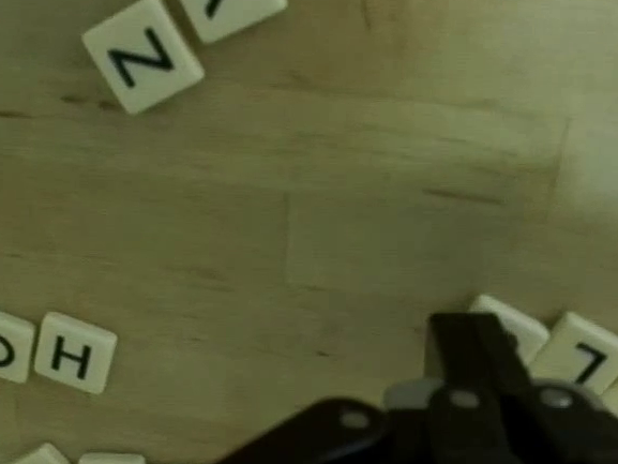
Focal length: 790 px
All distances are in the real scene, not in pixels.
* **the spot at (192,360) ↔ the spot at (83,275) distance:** 34 millimetres
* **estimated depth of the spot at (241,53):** 163 millimetres
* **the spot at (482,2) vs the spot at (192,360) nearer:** The spot at (482,2)
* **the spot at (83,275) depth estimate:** 193 millimetres
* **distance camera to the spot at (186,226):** 182 millimetres
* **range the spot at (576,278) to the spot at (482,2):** 63 millimetres
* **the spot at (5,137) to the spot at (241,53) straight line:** 59 millimetres
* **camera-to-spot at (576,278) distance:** 173 millimetres
